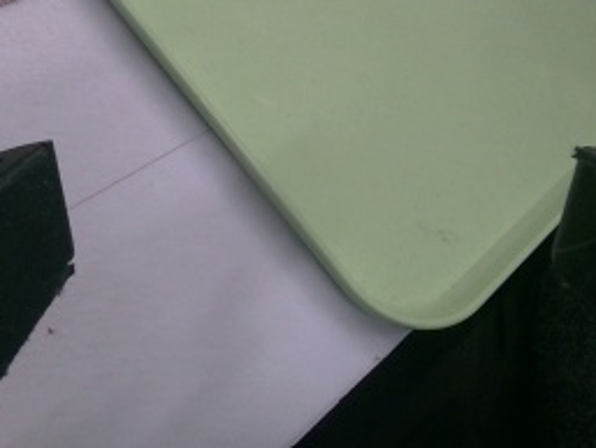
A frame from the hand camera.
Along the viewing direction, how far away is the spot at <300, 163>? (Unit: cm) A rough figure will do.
About 19 centimetres.
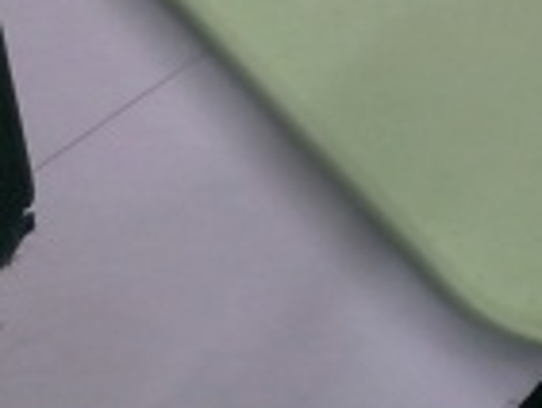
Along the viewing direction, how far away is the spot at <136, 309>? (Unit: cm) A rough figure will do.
About 18 centimetres.
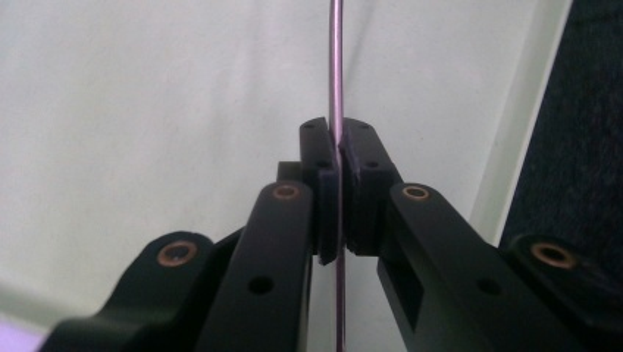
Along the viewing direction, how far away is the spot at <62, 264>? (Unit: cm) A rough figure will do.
About 13 centimetres.
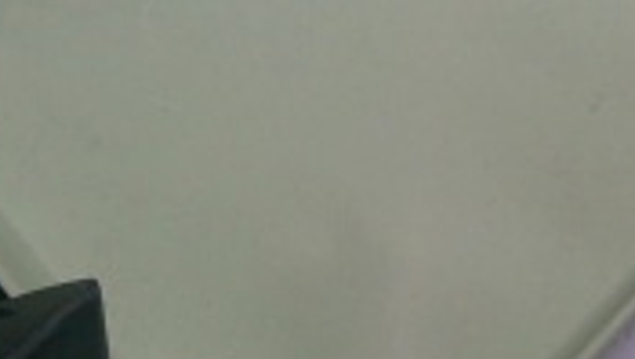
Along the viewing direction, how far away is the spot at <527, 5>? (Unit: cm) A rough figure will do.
About 22 centimetres.
